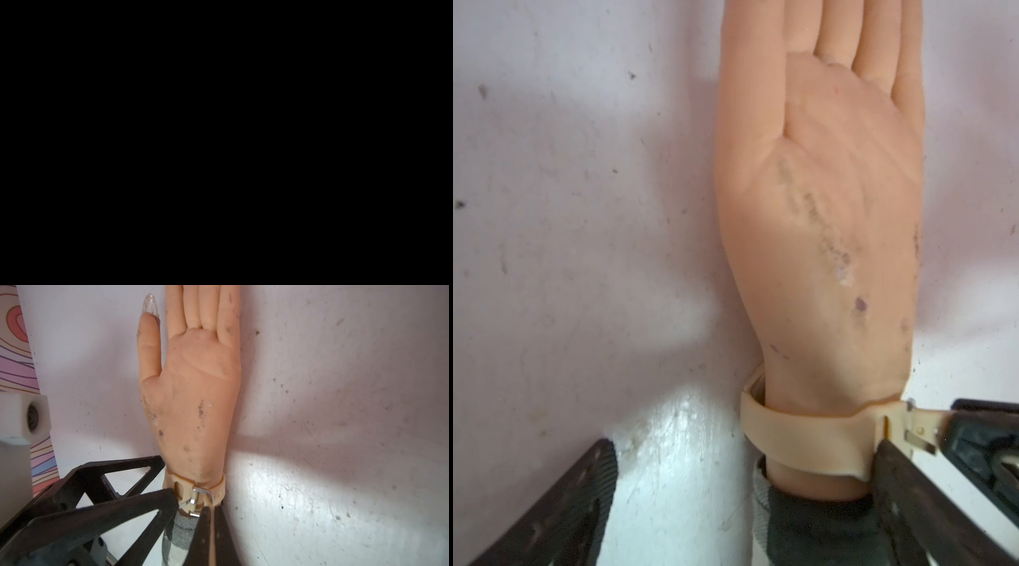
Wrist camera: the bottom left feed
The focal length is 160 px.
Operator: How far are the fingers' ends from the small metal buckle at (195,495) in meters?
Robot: Around 0.031 meters
